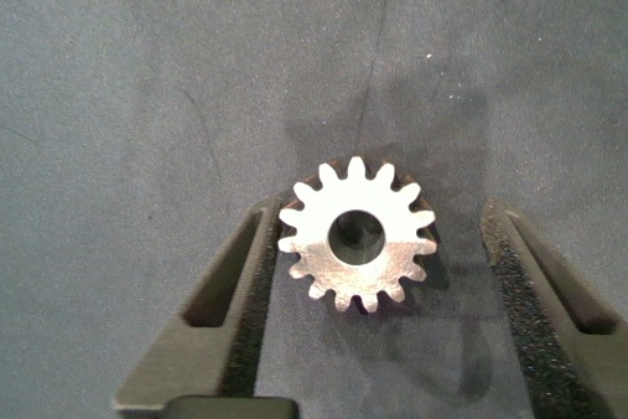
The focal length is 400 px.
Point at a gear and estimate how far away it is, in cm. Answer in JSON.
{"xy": [357, 242], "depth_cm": 12.9}
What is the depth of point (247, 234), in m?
0.104
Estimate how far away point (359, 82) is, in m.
0.121
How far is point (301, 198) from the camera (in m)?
0.112
